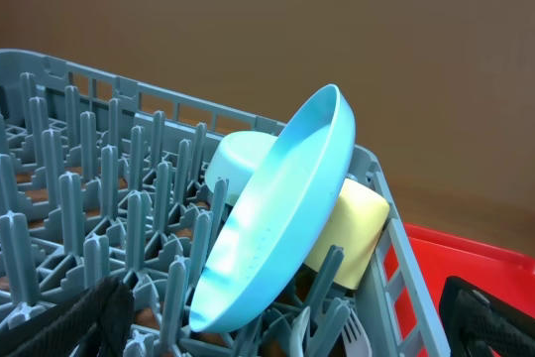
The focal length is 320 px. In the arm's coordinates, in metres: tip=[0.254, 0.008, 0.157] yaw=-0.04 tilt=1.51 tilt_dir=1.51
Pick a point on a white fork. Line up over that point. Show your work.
White fork: at (351, 332)
Spot straight below the gripper: below the image
Gap right in the image ≈ 0.100 m
Gap up in the image ≈ 0.108 m
Image right, in the arm's axes = (cos(yaw), sin(yaw)) = (cos(-0.04), sin(-0.04)) = (0.999, -0.040)
Image up, in the arm's axes = (-sin(yaw), cos(yaw)) = (0.040, 0.999)
Move = gap right × image right + gap up × image up = 0.100 × (0.999, -0.040) + 0.108 × (0.040, 0.999) = (0.104, 0.104) m
Target = tip + move = (0.254, 0.008) + (0.104, 0.104) = (0.358, 0.112) m
Distance to move = √(0.104² + 0.104²) = 0.147 m
Lined up before the move (within 0.02 m)? 0.147 ≥ 0.02, so no
